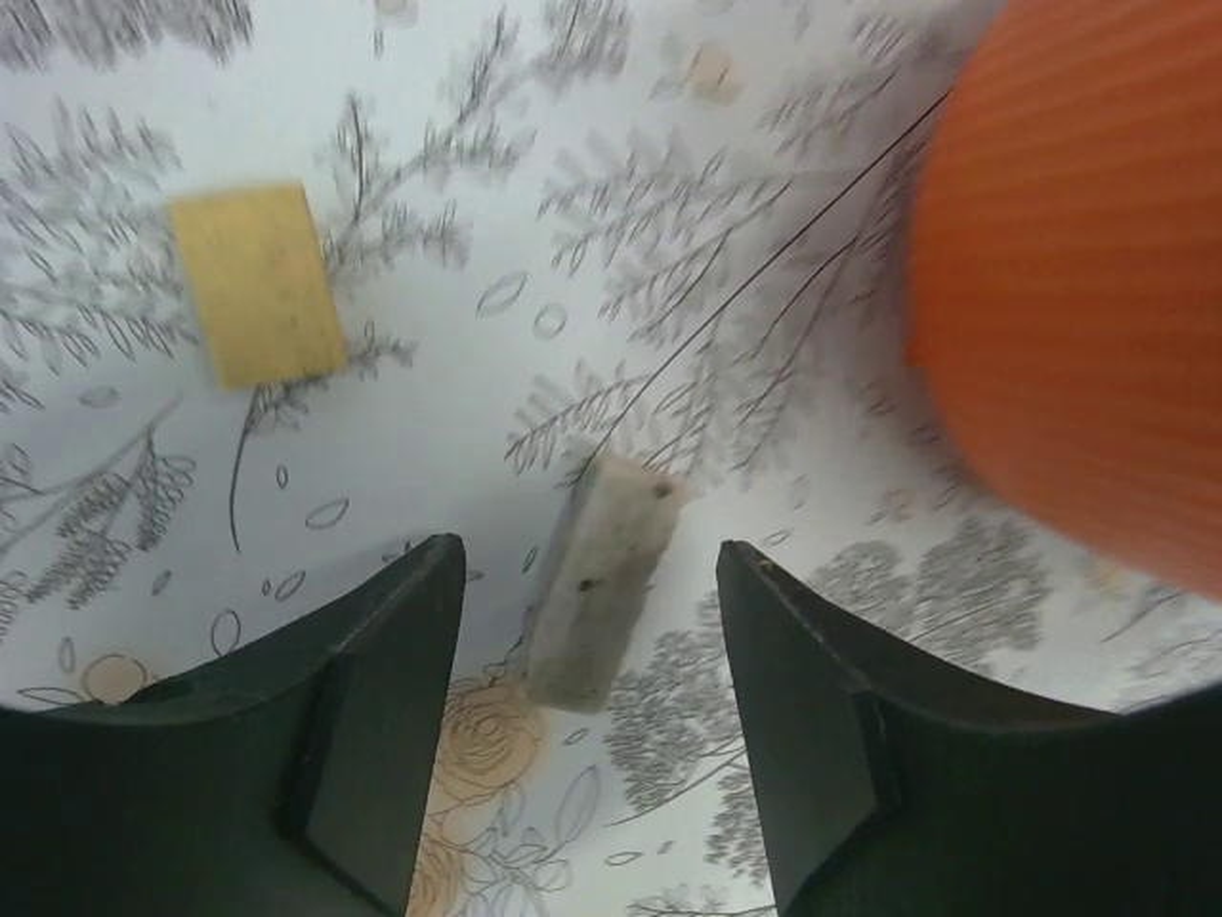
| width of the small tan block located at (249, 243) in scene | 0.02 metres. |
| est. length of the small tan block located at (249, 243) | 0.03 metres. |
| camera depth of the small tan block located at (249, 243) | 0.12 metres. |
